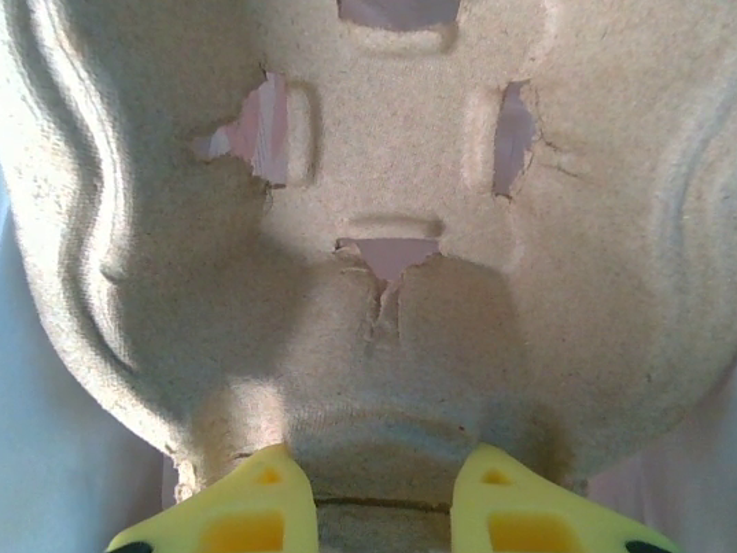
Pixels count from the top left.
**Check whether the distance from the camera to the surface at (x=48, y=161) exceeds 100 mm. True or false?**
False.

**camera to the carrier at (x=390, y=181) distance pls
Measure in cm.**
9.9 cm.

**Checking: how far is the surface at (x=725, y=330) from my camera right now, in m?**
0.077 m.

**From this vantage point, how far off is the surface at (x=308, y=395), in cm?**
8.8 cm.

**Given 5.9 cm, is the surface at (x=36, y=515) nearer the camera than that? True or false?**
False.

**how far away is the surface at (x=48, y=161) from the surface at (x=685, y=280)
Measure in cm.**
9.1 cm.

